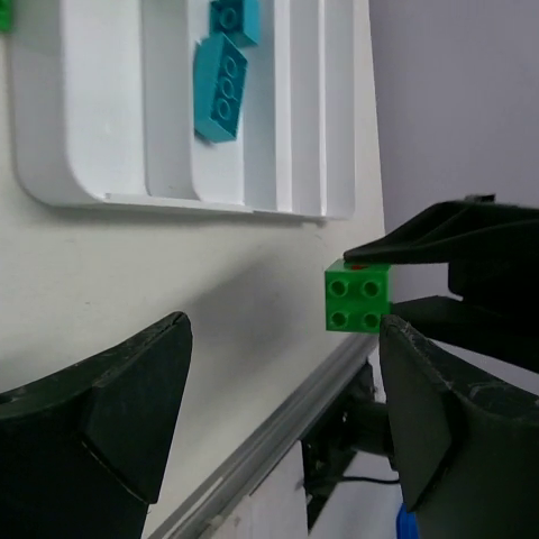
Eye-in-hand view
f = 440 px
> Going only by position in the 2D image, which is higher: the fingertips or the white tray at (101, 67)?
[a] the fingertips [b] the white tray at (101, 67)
[b]
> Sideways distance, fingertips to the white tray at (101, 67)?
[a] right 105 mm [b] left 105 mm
[b]
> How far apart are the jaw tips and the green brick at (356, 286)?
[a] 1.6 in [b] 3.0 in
[b]
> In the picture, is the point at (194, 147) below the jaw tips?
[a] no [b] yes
[a]
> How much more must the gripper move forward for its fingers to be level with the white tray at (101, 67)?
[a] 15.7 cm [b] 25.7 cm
[a]
